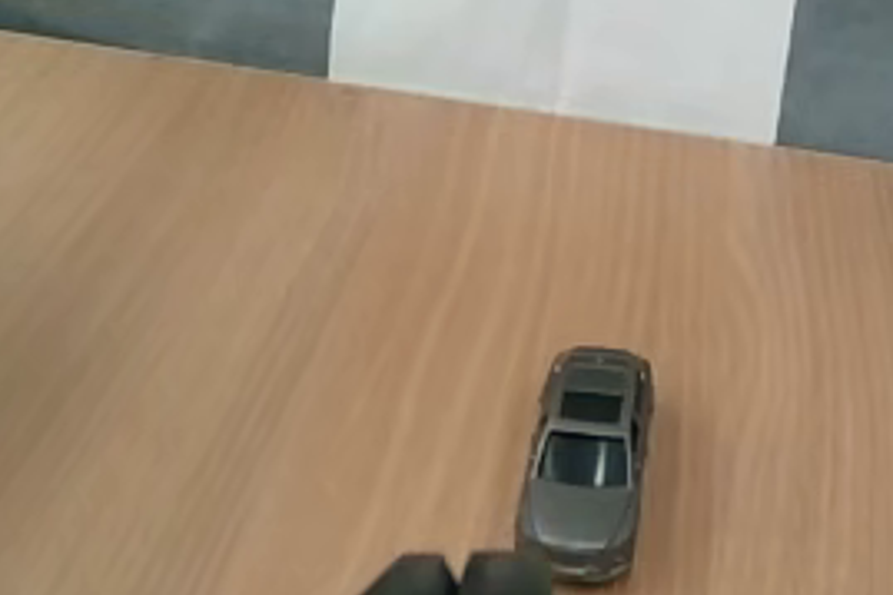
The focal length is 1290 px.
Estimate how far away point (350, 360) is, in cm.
33.2
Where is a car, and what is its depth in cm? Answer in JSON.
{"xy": [579, 516], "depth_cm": 27.6}
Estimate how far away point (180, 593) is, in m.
0.268
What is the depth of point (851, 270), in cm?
39.2
